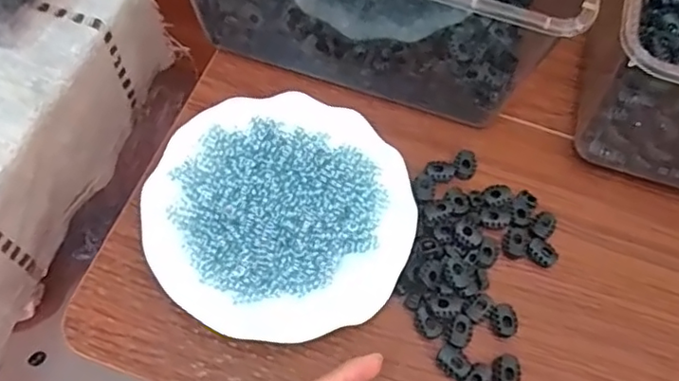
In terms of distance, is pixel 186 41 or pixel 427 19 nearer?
pixel 427 19

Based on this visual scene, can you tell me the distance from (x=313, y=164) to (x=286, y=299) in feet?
0.323

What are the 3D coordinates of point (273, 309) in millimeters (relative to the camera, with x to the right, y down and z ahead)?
(-43, 78, 388)

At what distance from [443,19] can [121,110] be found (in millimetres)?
337

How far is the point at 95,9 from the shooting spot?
53.8 cm

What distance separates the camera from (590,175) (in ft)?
1.529

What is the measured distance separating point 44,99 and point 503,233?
0.387 metres

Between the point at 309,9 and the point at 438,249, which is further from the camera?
the point at 309,9

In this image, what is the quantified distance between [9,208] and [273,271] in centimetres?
24.1

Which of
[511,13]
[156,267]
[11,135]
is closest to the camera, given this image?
[511,13]

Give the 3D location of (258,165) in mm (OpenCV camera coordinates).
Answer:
(-58, -18, 424)

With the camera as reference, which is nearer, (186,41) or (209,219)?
(209,219)

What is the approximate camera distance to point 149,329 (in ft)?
1.310

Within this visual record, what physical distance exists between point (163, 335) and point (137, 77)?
0.328 m

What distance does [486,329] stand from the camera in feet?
1.329

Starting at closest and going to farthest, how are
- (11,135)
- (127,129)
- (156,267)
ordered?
(156,267), (11,135), (127,129)

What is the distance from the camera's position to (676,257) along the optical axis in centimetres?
43.8

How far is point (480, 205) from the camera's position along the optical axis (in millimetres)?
439

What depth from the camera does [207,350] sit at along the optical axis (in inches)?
15.57

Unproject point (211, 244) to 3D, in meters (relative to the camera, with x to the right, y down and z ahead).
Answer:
(-0.086, 0.037, 0.400)

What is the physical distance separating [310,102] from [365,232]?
0.372 feet

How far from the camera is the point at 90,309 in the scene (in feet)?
1.302

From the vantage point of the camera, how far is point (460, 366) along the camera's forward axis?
0.385 metres
